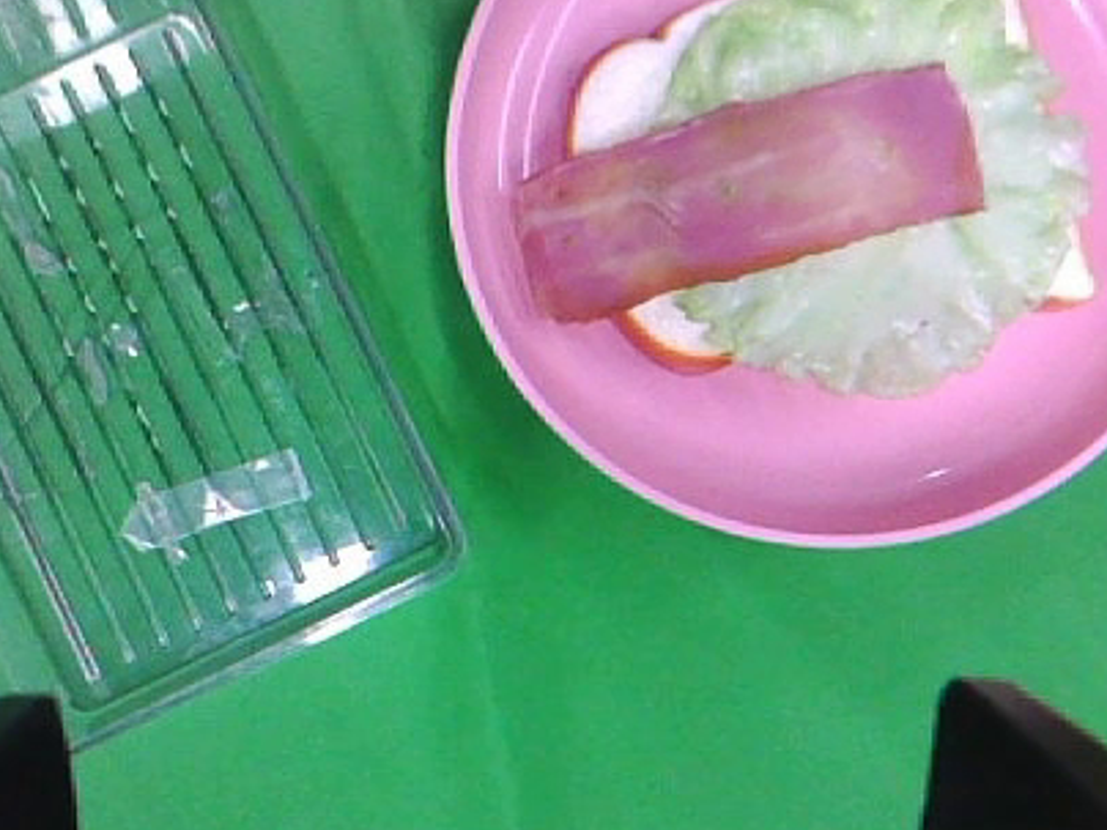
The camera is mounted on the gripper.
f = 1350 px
> Viewed in portrait after a clockwise quarter-turn, does the bacon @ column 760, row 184 lie toward the bottom or top?
bottom
> In a horizontally flipped print of this photo, which half, left or right, should you tell a friend to check for the bacon?
left
